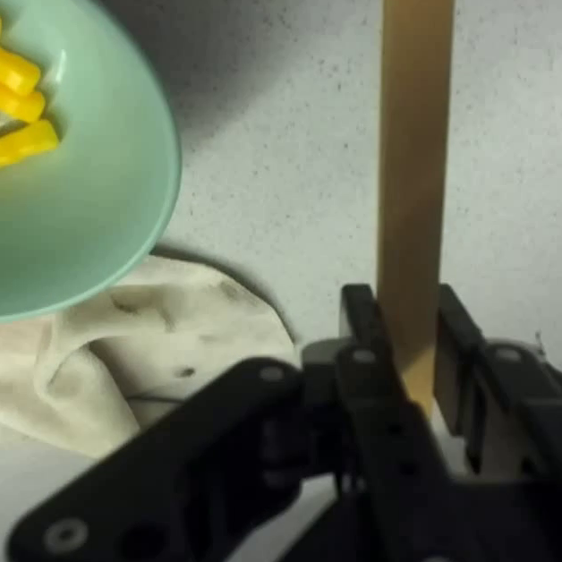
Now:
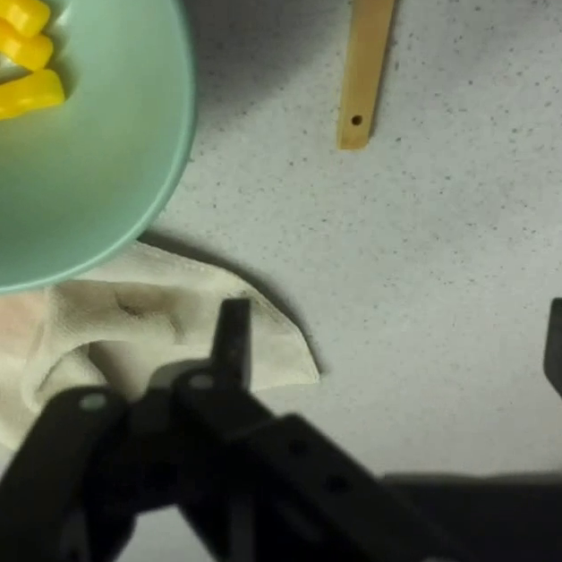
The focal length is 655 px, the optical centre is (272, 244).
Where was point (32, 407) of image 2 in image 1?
[45, 397]
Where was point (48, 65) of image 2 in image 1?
[42, 116]
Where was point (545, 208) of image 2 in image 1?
[475, 190]
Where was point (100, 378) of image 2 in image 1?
[101, 367]
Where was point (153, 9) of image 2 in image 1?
[137, 86]
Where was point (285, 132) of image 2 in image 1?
[248, 148]
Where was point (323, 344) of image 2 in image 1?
[294, 318]
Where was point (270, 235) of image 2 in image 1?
[241, 233]
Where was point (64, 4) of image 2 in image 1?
[50, 63]
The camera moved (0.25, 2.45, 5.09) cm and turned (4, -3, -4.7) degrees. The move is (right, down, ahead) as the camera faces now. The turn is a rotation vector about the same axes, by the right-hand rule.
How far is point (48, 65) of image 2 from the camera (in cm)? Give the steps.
Match in image 1: (42, 116)
Lens distortion: small
Without the rotation = (42, 116) rotated by (-4, 3, 4.7) degrees = (91, 148)
Shift in y = 148 − 65 = 83 px
Pixels from centre = 148 − 244 = -96 px
Depth = (focal length × move down − pixels from centre × move ahead) ÷ shift = (655 × 2.45 − (-96) × 5.09) ÷ 83 = (1604.75 − (-488.64)) ÷ 83 = 2093.39 ÷ 83 = 25.2 cm
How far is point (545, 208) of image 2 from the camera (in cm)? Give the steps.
Match in image 1: (475, 190)
Lens distortion: small
Without the rotation = (475, 190) rotated by (-4, 3, 4.7) degrees = (515, 254)
Shift in y = 254 − 208 = 46 px
Pixels from centre = 254 − 244 = 10 px
Depth = (focal length × move down − pixels from centre × move ahead) ÷ shift = (655 × 2.45 − 10 × 5.09) ÷ 46 = (1604.75 − 50.9) ÷ 46 = 1553.85 ÷ 46 = 33.8 cm
